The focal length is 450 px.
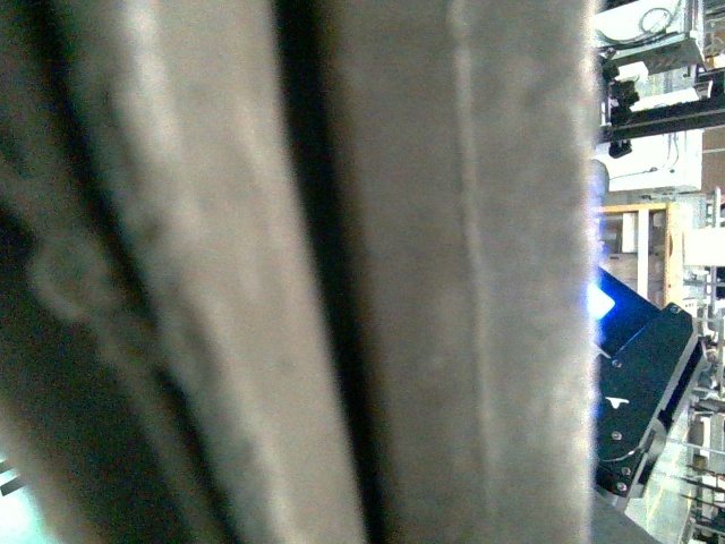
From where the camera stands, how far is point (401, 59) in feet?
0.17

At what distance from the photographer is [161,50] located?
5.0cm

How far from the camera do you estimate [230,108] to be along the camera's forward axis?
5.3cm

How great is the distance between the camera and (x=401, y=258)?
0.06 m

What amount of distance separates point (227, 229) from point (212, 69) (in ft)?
0.06

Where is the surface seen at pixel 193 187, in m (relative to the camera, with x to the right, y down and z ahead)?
(-0.020, -0.011, 0.054)

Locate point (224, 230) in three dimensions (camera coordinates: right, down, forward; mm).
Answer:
(-17, -6, 56)

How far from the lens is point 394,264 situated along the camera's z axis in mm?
61

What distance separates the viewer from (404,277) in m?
0.06

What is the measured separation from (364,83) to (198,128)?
0.02 m

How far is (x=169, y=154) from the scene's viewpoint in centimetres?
5.2

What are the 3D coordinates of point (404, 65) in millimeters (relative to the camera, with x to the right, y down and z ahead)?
(5, -25, 53)

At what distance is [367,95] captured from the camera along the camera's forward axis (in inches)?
2.12

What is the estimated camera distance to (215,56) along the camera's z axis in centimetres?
5.2
